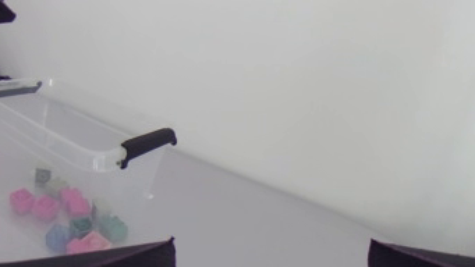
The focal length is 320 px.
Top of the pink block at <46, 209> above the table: 0.085 metres
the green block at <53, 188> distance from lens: 0.278 metres
